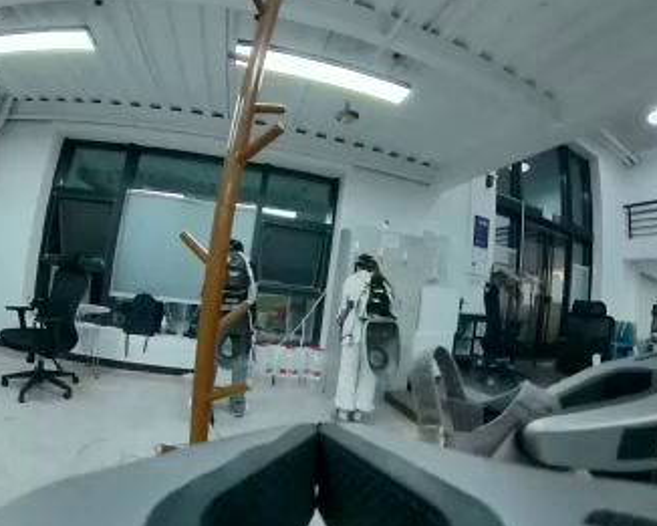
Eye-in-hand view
At what distance from the camera does the spot at (182,125) appear?
=> That's 9 feet.
From the camera's point of view, is the spot at (367,148) or the rack near (218,244) farther away?
=> My answer is the spot at (367,148).
How far away does the spot at (260,281) sit from the point where this was shot?
=> About 11 feet.
How far apart, point to point, are the spot at (367,148) and the rack near (218,244)?
=> 11 feet
Farther one, the spot at (206,252) or the spot at (83,327)?
=> The spot at (83,327) is deeper.
What's the depth of the spot at (452,125) in this frame?
=> 9 feet.
What is the depth value of the spot at (335,123)?
=> The camera is 10 feet from the spot at (335,123).
